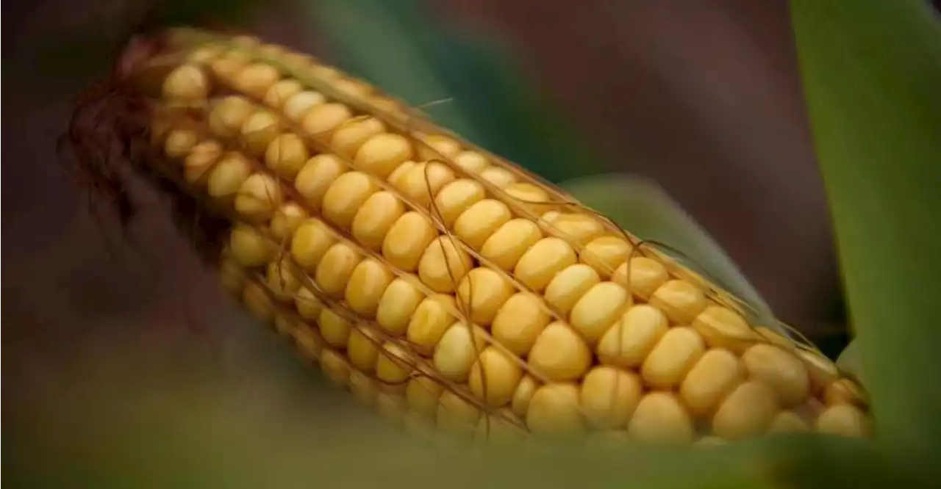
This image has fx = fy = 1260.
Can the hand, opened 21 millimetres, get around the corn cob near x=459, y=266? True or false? False
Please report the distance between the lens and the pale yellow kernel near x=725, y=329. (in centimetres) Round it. 15 centimetres
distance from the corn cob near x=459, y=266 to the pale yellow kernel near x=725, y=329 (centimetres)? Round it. 3 centimetres
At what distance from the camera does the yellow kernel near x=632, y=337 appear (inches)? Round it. 6 inches
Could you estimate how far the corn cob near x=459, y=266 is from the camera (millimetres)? 158 millimetres
